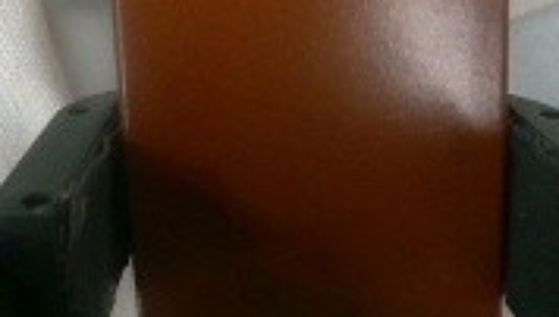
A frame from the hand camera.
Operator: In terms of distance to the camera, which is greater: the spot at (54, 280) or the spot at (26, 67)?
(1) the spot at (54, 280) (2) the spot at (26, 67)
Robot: 2
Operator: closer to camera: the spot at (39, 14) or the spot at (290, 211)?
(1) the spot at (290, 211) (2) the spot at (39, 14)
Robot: 1
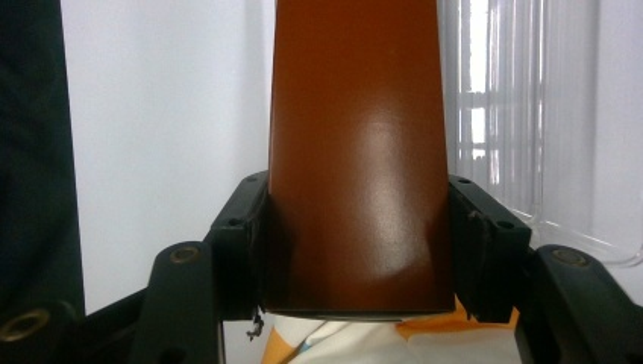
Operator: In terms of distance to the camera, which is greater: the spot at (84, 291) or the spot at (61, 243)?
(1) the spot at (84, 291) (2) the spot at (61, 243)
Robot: 2
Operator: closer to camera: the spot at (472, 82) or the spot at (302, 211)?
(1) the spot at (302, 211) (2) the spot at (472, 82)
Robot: 1
